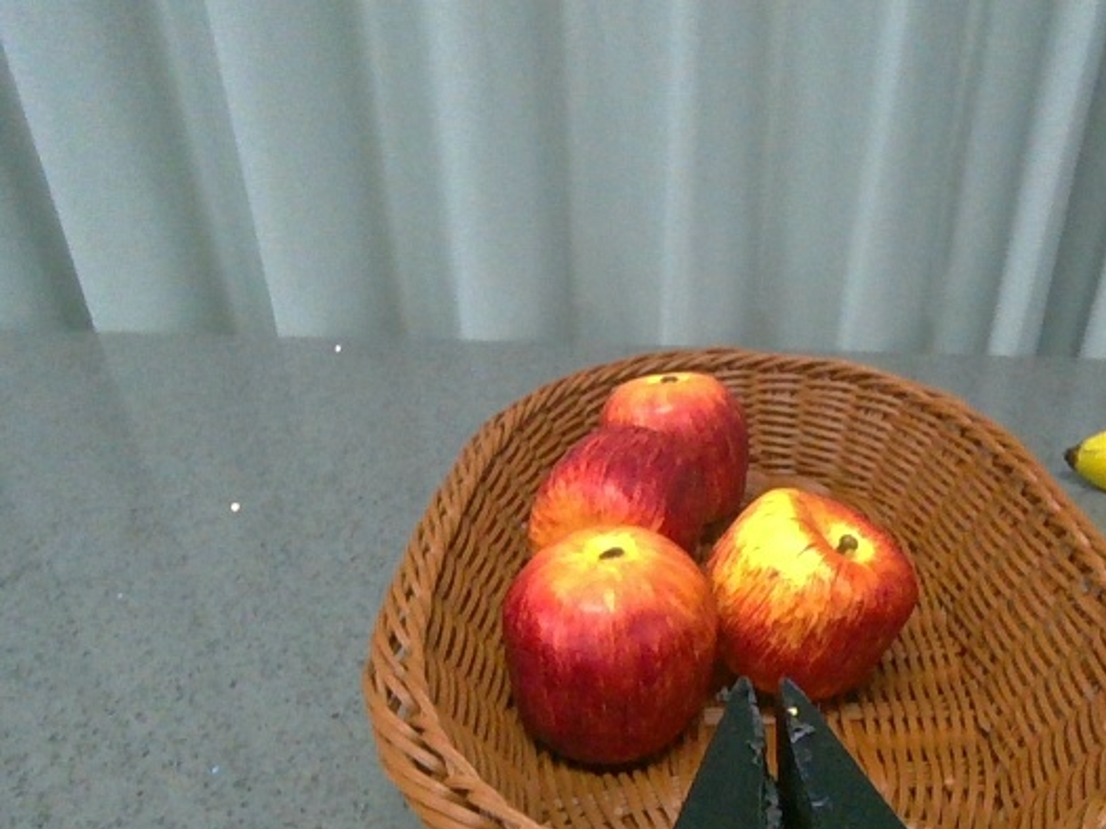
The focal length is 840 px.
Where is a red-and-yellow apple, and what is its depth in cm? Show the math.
Pixel: (610, 611)
Opposite edges: (597, 530), (626, 761)
Size in the image = √((626 − 597)² + (761 − 530)²) = 233 px
True size ≈ 7.1 cm
Depth = focal length × true size / size in the image = 840 × 7.1 / 233 = 25.6 cm
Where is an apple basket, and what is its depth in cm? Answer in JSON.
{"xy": [1025, 724], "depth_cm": 26.6}
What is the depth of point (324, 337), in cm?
66.6
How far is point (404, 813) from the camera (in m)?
0.259
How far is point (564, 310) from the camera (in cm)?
67.3
